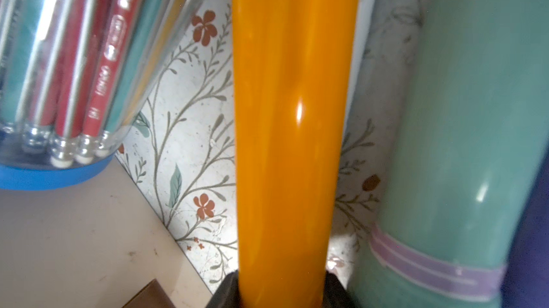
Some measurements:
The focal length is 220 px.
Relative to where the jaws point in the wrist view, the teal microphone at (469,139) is 68 millimetres up.
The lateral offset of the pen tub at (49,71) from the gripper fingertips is 79 millimetres left.
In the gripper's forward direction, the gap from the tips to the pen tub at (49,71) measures 14 millimetres.
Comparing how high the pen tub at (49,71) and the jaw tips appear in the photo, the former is higher.
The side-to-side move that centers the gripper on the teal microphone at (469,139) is 46 millimetres right.
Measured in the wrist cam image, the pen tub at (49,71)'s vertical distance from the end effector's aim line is 80 millimetres up.
